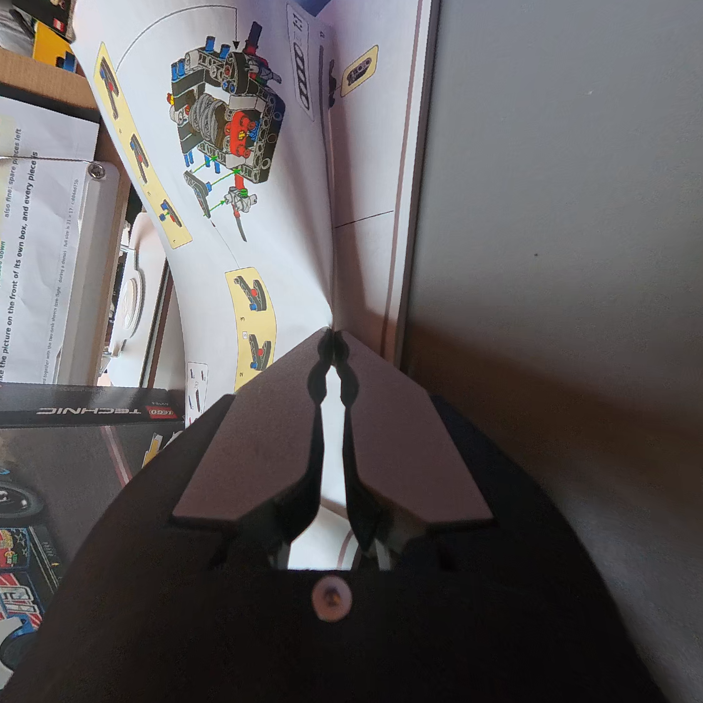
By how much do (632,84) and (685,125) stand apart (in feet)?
0.07

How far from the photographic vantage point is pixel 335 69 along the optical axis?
18.3cm

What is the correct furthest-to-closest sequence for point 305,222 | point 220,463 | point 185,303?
point 185,303 → point 305,222 → point 220,463

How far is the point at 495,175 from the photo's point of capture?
0.12 meters

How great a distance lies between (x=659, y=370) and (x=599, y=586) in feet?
0.19

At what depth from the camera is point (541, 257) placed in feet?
0.35

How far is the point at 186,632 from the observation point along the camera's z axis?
0.143 feet

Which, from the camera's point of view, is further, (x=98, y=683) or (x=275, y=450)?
(x=275, y=450)

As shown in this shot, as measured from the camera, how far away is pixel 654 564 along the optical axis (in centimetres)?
8.2

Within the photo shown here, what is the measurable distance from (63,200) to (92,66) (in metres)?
0.14

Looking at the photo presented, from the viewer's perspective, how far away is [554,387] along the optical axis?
0.330 feet

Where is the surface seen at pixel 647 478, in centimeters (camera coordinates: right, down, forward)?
(7.2, 3.2, 8.5)

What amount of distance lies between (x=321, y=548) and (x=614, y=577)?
94 millimetres

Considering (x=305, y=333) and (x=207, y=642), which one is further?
(x=305, y=333)

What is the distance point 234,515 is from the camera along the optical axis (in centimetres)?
6.2

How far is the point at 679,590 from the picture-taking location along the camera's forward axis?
0.08m

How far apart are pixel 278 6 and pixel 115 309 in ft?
1.46

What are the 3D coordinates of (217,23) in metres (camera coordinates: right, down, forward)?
(-0.055, -0.132, 0.139)

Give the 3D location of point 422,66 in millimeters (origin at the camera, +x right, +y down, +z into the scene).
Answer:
(28, -116, 144)

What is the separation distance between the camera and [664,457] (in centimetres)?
8.3

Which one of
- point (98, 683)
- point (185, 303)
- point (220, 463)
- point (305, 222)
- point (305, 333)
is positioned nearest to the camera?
point (98, 683)

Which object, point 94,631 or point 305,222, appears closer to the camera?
point 94,631

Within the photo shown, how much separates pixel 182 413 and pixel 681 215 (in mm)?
299
